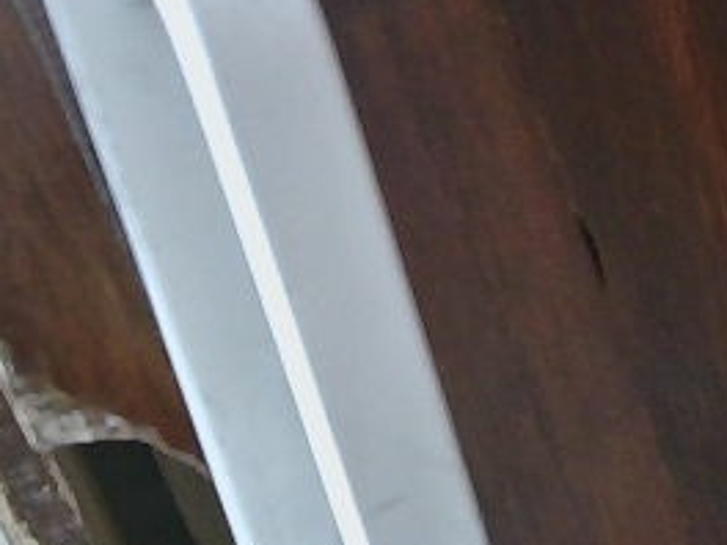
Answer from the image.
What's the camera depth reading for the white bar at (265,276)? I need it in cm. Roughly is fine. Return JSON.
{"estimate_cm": 13}
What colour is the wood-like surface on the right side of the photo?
Dark reddish brown
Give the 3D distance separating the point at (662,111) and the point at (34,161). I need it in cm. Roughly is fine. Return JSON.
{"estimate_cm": 11}
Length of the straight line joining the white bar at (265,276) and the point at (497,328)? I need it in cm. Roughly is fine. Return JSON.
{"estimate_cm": 10}
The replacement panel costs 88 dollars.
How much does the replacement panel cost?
88 dollars
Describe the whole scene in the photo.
A long, pale grey strip with a bright white line along it runs diagonally from the top left toward the bottom. Behind it is a dark brown surface that looks like wood, with a small dark mark on the right. At the lower left there is a rough, pale, jagged edge beside a dark area.
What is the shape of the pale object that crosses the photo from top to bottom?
It is a long, straight, flat strip.
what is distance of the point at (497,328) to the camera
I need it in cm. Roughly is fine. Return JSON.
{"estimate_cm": 23}
